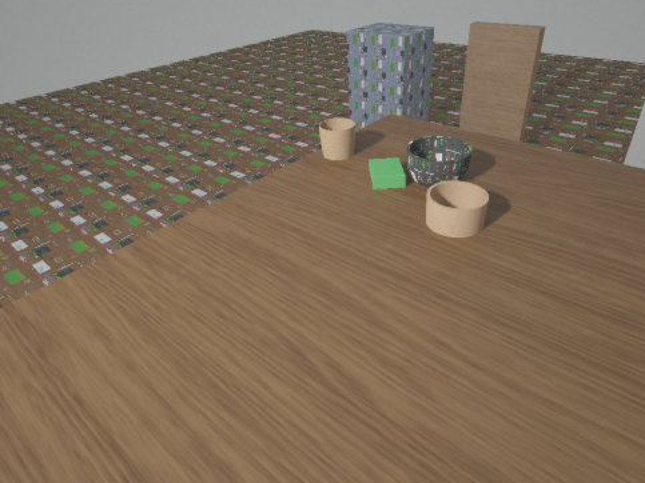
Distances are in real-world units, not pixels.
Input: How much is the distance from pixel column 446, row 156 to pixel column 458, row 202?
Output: 143 millimetres
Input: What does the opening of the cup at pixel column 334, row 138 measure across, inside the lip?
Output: 65 millimetres
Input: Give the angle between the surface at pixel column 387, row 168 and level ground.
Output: 0°
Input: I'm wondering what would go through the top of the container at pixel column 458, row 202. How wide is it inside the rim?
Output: 76 millimetres
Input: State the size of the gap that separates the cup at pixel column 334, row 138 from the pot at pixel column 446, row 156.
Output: 120 millimetres
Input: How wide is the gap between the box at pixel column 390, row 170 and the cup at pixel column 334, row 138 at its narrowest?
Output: 66 millimetres
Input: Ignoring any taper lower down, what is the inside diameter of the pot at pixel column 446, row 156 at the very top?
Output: 97 millimetres
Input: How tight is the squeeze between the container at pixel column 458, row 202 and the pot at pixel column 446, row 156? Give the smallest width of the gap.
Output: 44 millimetres
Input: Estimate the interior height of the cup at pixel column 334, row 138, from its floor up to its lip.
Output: 57 millimetres
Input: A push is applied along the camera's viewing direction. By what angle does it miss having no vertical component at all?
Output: 35°
